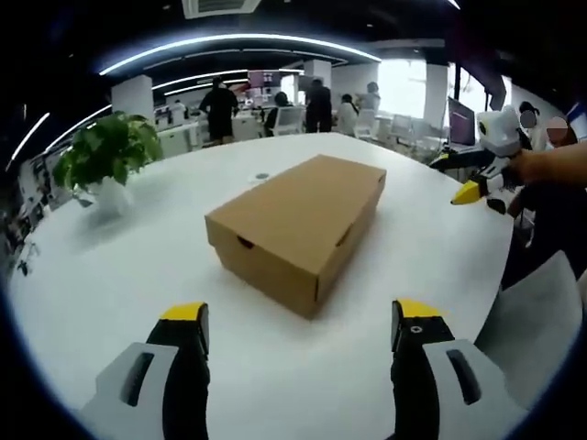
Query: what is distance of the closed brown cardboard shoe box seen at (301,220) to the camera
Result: Roughly 20.9 cm from the viewpoint.
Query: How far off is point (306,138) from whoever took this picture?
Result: 100.9 cm, roughly.
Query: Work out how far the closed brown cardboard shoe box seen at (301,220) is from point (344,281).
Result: Best guess: 10.9 cm.
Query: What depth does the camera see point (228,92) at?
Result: Point (228,92) sits about 218.1 cm away.
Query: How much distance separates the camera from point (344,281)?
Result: That's 24.7 cm.
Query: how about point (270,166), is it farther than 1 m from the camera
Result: No
